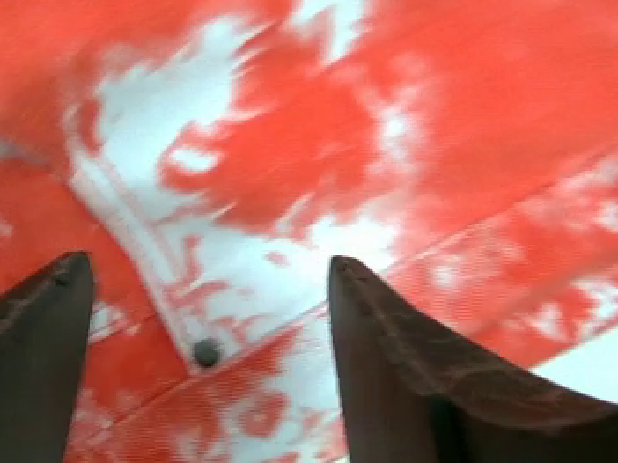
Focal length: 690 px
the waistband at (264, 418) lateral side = right
